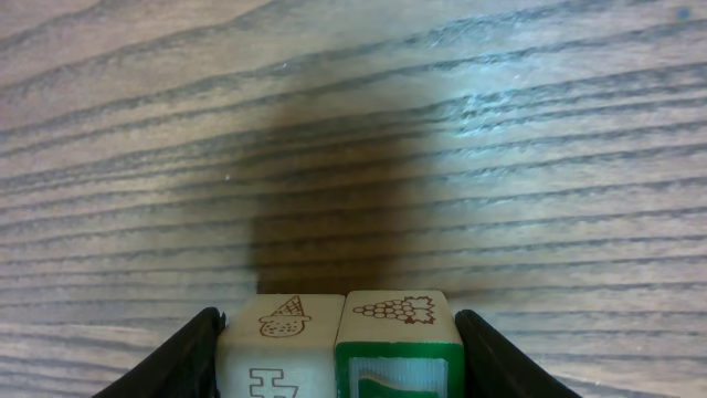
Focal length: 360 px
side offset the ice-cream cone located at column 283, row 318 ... left 1.8 cm
